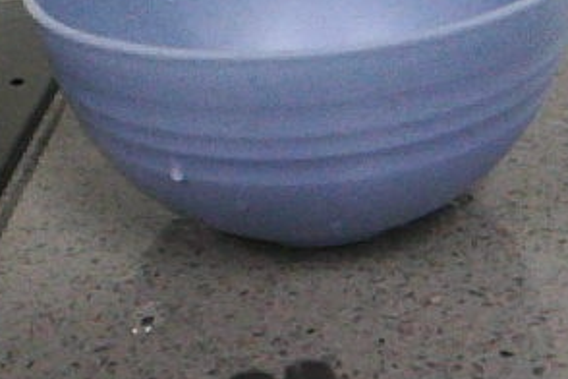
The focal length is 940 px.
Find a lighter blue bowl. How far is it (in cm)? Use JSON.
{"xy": [304, 68], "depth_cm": 19.4}
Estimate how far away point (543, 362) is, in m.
0.215
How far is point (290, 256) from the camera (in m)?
0.261
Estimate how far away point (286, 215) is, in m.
0.227
